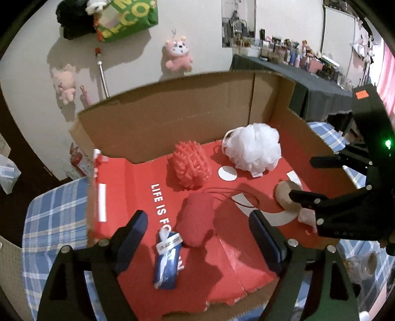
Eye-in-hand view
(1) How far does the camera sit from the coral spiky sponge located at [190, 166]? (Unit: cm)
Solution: ~19.3 centimeters
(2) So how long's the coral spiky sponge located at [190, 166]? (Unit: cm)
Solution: ~7.0 centimeters
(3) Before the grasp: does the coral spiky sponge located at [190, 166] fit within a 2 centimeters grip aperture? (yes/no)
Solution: no
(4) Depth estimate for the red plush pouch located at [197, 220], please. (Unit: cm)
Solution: ~17.2 centimeters
